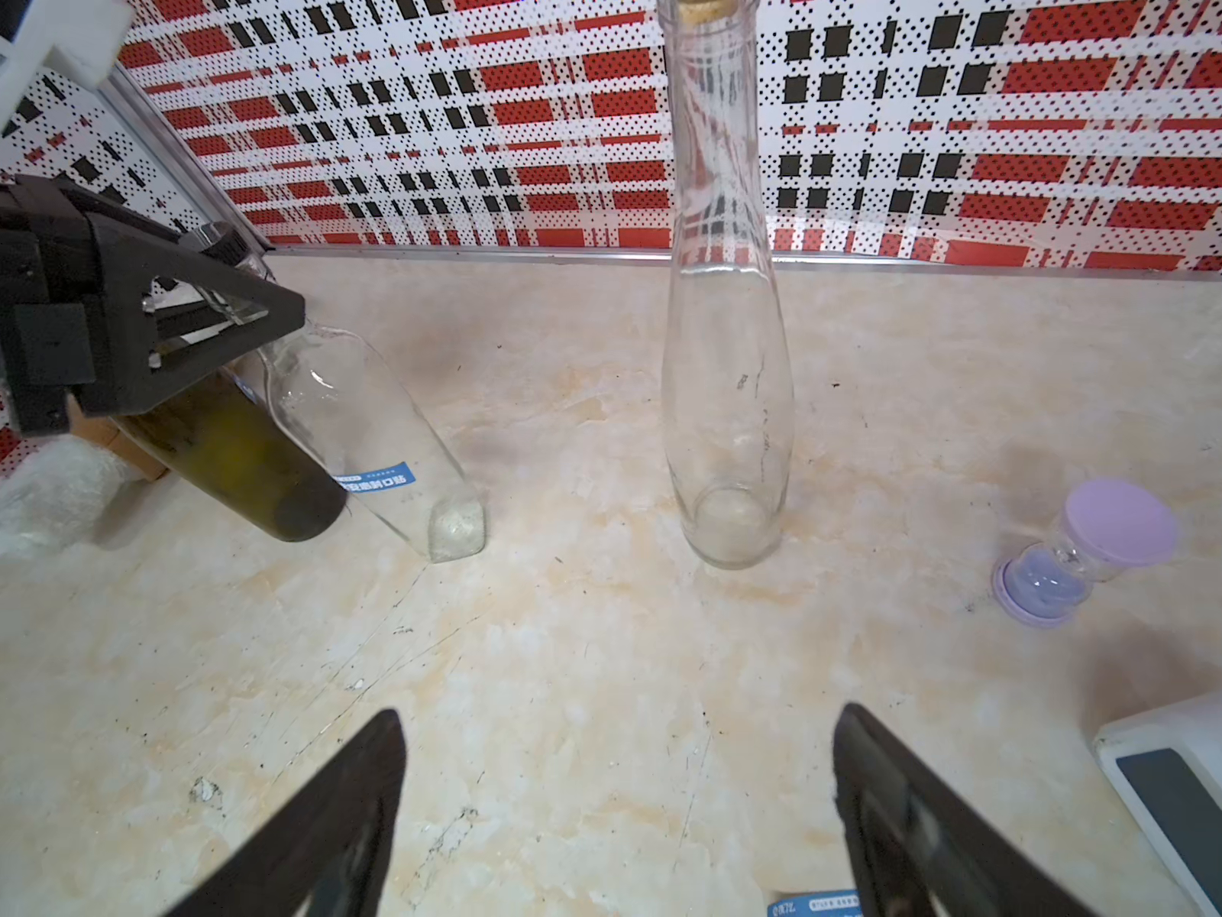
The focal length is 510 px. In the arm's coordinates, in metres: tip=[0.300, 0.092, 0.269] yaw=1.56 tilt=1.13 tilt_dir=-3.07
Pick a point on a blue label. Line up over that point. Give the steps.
Blue label: at (396, 475)
Going straight down, the gripper lands at: (692, 837)
Offset right in the picture ≈ -0.179 m
Offset up in the picture ≈ 0.183 m
Picture right, in the arm's axes = (cos(yaw), sin(yaw)) = (cos(1.56), sin(1.56)) = (0.011, 1.000)
Picture up, in the arm's axes = (-sin(yaw), cos(yaw)) = (-1.000, 0.011)
Move = offset right × picture right + offset up × picture up = -0.179 × (0.011, 1.000) + 0.183 × (-1.000, 0.011) = (-0.185, -0.177) m
Target = tip + move = (0.300, 0.092) + (-0.185, -0.177) = (0.115, -0.085) m
Distance to move = √((-0.185)² + (-0.177)²) = 0.256 m
Lined up before moving (within 0.02 m)? 0.256 ≥ 0.02, so no
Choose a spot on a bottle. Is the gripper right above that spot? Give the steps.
Bottle: at (726, 358)
Going straight down, the gripper lands at: (692, 837)
Offset right in the picture ≈ 0.039 m
Offset up in the picture ≈ 0.154 m
Picture right, in the arm's axes = (cos(yaw), sin(yaw)) = (cos(1.56), sin(1.56)) = (0.011, 1.000)
Picture up, in the arm's axes = (-sin(yaw), cos(yaw)) = (-1.000, 0.011)
Move = offset right × picture right + offset up × picture up = 0.039 × (0.011, 1.000) + 0.154 × (-1.000, 0.011) = (-0.154, 0.041) m
Target = tip + move = (0.300, 0.092) + (-0.154, 0.041) = (0.146, 0.133) m
Distance to move = √((-0.154)² + 0.041²) = 0.159 m
Lined up (within 0.02 m)? 0.159 ≥ 0.02, so no
